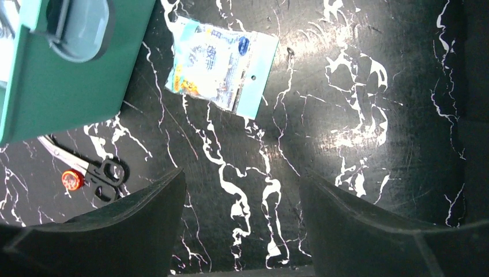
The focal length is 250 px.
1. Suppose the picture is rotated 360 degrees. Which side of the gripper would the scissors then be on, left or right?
left
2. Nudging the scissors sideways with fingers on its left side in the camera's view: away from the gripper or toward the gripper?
toward the gripper
